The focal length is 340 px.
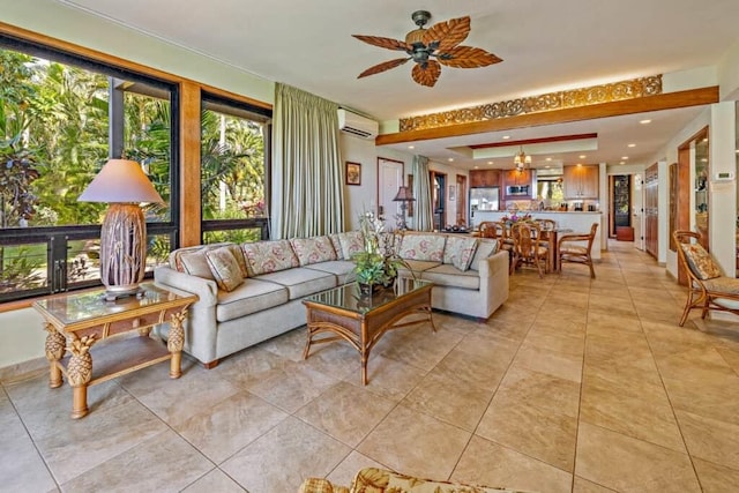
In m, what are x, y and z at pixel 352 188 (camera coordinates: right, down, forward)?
(-0.29, -0.99, 5.83)

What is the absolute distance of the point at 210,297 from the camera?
2553mm

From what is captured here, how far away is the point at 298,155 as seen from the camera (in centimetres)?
453

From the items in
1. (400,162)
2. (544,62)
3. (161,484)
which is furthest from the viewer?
(400,162)

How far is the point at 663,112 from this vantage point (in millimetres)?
4094

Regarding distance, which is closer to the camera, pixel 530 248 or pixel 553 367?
pixel 553 367

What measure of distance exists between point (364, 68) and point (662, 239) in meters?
6.74

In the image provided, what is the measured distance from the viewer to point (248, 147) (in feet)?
14.0

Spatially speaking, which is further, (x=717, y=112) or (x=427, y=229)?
(x=427, y=229)

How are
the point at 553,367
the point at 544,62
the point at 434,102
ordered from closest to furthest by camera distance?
the point at 553,367 < the point at 544,62 < the point at 434,102

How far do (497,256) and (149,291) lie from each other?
3.33 metres

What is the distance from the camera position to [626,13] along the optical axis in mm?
2742

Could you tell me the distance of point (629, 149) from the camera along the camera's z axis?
268 inches

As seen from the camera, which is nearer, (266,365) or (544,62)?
(266,365)

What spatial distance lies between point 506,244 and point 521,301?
1.95 metres

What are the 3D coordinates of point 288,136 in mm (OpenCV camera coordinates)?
(-1052, -1417, 4398)

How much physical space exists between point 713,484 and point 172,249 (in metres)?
4.14

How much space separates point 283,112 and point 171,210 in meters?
1.87

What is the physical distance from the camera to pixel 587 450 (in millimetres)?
1695

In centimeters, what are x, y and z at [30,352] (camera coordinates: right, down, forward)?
(-255, 80, 256)

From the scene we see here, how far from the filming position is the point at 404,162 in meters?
7.26

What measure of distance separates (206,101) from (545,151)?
22.7 ft

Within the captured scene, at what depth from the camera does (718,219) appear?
3795mm
